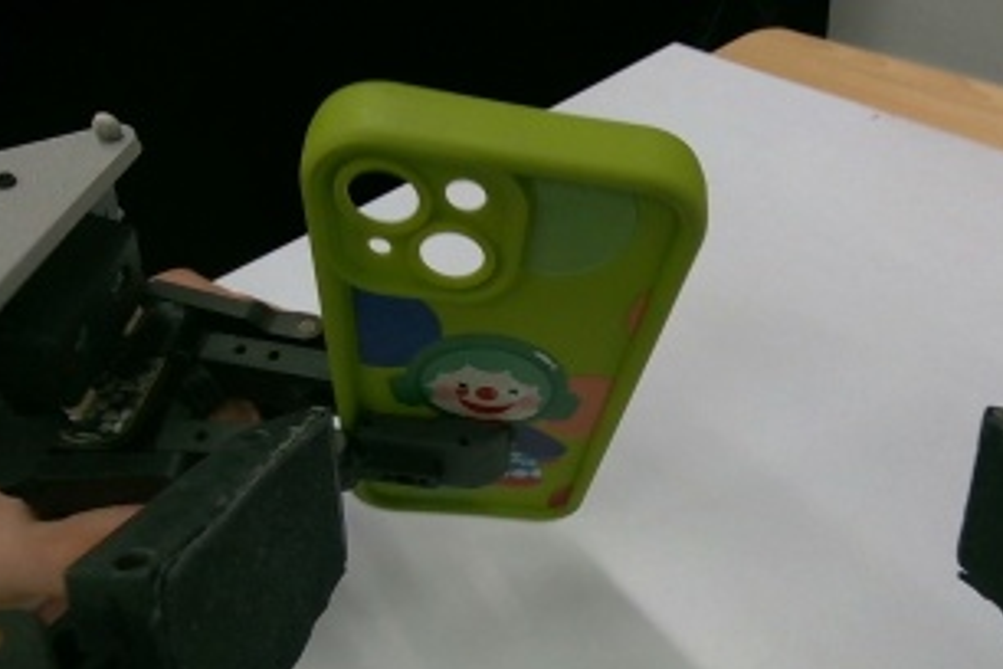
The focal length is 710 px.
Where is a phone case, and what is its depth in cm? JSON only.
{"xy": [499, 273], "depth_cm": 15.1}
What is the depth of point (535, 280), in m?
0.154
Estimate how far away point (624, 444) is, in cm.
30.5
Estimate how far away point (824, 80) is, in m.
0.516
